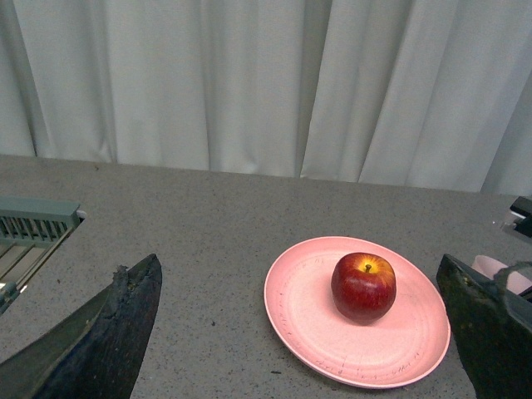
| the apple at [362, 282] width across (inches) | 3 |
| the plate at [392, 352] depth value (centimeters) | 38 |
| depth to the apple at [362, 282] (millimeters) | 378 |
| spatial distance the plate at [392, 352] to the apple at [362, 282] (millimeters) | 91 |
